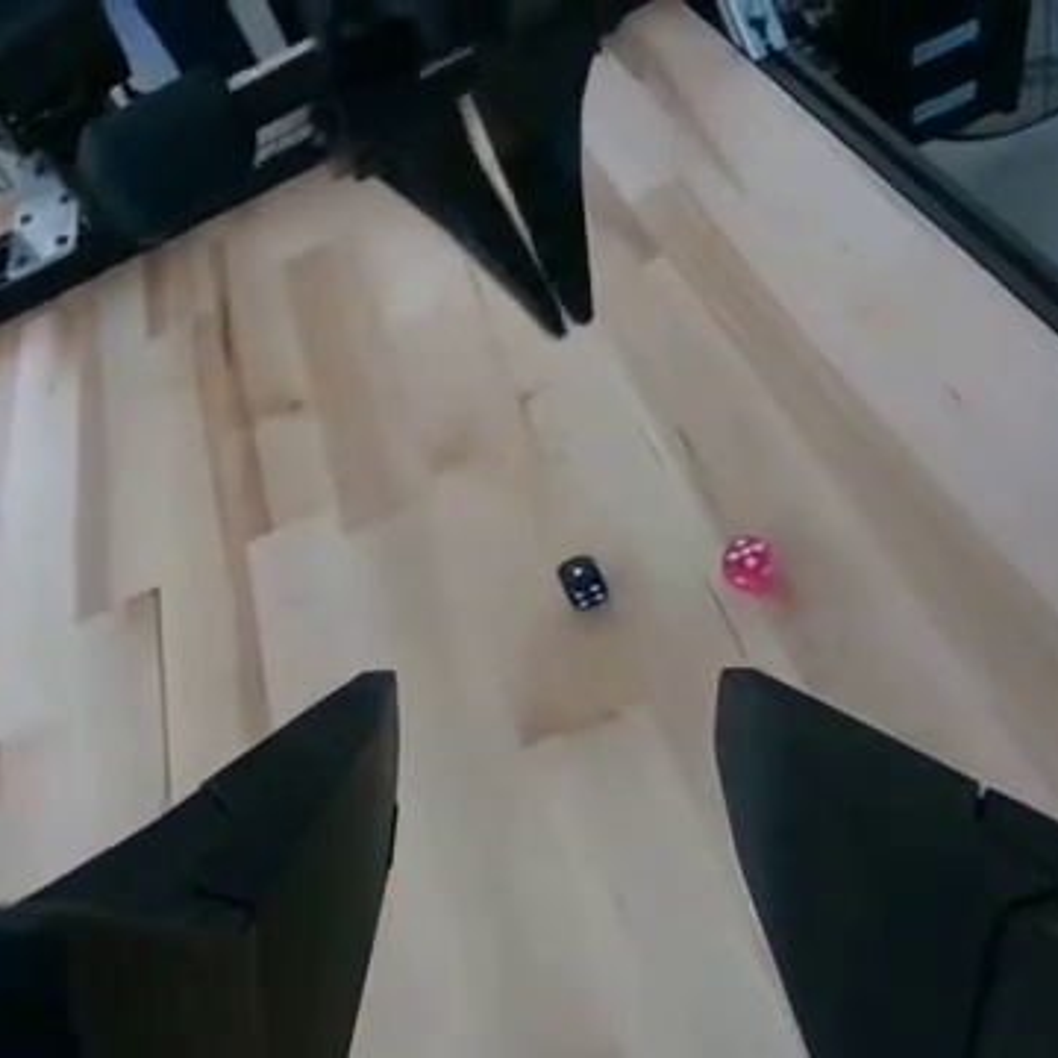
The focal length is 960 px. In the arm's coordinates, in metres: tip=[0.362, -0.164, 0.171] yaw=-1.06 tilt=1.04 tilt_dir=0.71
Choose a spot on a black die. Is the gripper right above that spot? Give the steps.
Black die: at (583, 580)
Spot straight below the gripper: (740, 1024)
Gap right in the picture ≈ -0.030 m
Gap up in the picture ≈ 0.141 m
Picture right, in the arm's axes = (cos(yaw), sin(yaw)) = (cos(-1.06), sin(-1.06)) = (0.489, -0.872)
Picture up, in the arm's axes = (-sin(yaw), cos(yaw)) = (0.872, 0.489)
Move = gap right × picture right + gap up × picture up = -0.030 × (0.489, -0.872) + 0.141 × (0.872, 0.489) = (0.108, 0.095) m
New position = tip + move = (0.362, -0.164) + (0.108, 0.095) = (0.470, -0.069) m
Distance to move = √(0.108² + 0.095²) = 0.144 m
Lined up (within 0.02 m)? 0.144 ≥ 0.02, so no
